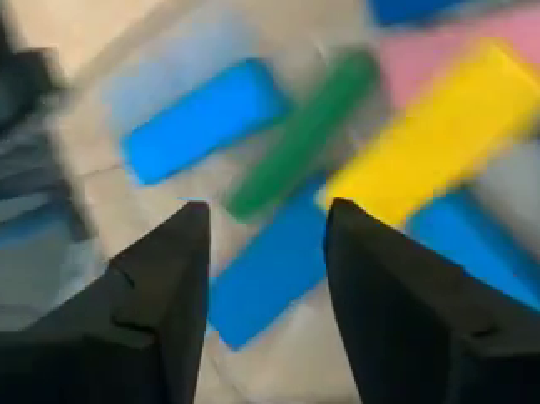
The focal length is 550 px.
<question>Is the cyan block seen at x=236, y=106 under 6 centimeters wide? Answer yes or no.</question>
<answer>yes</answer>
<question>To bring the yellow block seen at x=489, y=101 to the cyan block seen at x=236, y=106, is the motion to the right or to the left in the image?</question>
<answer>left</answer>
<question>Looking at this image, is the yellow block seen at x=489, y=101 placed to the right or the left of the green bar?</question>
<answer>right</answer>
